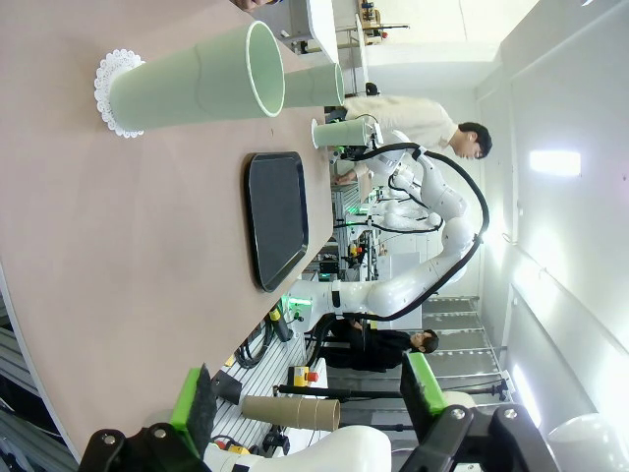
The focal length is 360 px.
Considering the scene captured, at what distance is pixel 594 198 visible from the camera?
2137 millimetres

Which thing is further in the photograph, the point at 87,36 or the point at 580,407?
the point at 580,407

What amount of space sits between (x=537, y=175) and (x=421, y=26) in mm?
2145

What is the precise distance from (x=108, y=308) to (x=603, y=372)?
116.49 inches

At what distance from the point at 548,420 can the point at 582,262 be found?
158.6 cm

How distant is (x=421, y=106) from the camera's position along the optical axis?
1.897 m

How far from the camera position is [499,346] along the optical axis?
4053 mm

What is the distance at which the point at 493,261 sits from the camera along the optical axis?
433.5cm

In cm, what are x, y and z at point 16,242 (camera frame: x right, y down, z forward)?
(-22.5, 0.1, 19.9)

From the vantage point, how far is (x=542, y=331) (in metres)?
3.037

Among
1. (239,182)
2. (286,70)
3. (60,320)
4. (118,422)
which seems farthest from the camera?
(286,70)

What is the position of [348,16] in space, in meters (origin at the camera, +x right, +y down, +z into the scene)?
(0.346, -2.360, 3.212)

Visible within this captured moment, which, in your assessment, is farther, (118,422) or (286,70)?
(286,70)

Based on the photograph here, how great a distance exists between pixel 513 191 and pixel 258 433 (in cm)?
378.7

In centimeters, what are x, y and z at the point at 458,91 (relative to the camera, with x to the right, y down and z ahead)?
(187.0, -194.8, 411.4)

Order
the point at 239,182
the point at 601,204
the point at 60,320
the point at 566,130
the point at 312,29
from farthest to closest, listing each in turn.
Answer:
1. the point at 566,130
2. the point at 601,204
3. the point at 312,29
4. the point at 239,182
5. the point at 60,320

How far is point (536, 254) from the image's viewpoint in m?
3.166

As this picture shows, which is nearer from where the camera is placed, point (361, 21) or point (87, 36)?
point (87, 36)

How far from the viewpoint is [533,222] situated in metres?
3.226

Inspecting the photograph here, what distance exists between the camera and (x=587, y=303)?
7.282 ft

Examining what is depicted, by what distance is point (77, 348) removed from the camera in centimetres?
25.6

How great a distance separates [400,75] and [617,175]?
2.793m

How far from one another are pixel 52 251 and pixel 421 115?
1987 mm
